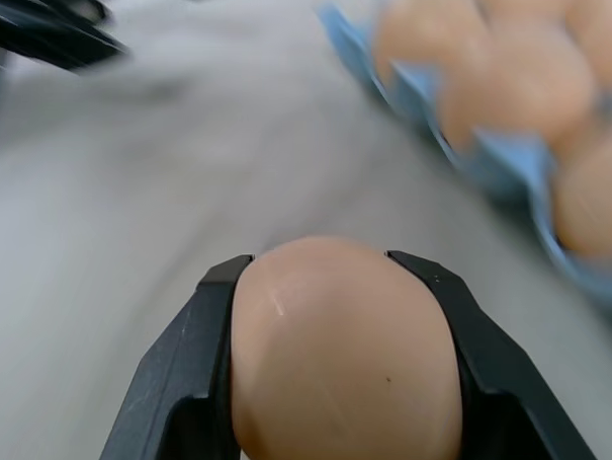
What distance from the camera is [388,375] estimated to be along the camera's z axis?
5.6 centimetres

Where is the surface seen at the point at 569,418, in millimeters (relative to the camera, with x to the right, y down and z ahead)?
(35, 25, 53)

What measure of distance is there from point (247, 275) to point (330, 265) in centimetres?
1.6

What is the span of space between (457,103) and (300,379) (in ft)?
0.333

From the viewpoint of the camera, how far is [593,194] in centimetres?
9.8

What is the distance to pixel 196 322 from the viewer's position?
6.6cm

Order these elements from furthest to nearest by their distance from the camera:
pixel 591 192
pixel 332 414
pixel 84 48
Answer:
pixel 84 48 > pixel 591 192 > pixel 332 414

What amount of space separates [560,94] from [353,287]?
0.092 meters

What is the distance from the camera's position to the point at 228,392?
6.0 cm

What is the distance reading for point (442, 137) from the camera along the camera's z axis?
134mm

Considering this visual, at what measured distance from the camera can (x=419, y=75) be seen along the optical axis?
0.461 feet

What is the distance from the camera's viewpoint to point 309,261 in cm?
6.9

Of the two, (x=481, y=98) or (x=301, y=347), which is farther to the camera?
(x=481, y=98)

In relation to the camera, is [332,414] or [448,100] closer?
[332,414]

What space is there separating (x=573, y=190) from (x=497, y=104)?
32 mm

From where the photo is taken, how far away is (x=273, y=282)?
6.7 cm

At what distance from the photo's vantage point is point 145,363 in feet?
0.198

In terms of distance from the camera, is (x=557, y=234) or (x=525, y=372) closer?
(x=525, y=372)

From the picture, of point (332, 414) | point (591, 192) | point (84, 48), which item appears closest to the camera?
point (332, 414)

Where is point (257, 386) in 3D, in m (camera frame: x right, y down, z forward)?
(-0.007, 0.023, 0.058)

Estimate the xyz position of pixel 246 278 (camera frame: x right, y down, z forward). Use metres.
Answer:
(-0.011, 0.009, 0.072)
